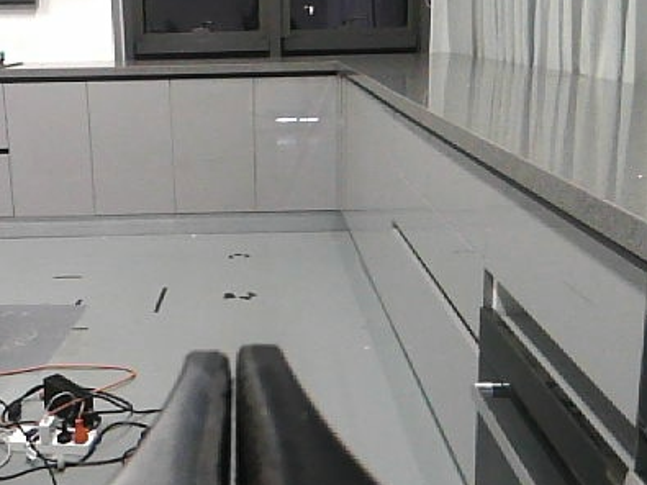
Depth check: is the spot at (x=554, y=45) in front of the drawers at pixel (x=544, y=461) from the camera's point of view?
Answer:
No
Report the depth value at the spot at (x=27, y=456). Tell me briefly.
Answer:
It's 6.5 feet away.
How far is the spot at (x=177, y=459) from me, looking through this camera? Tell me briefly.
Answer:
The camera is 0.3 feet from the spot at (x=177, y=459).
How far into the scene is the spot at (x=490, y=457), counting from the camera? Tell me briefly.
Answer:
It's roughly 5.1 feet from the lens.
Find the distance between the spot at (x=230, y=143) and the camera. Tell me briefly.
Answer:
About 12.7 feet.
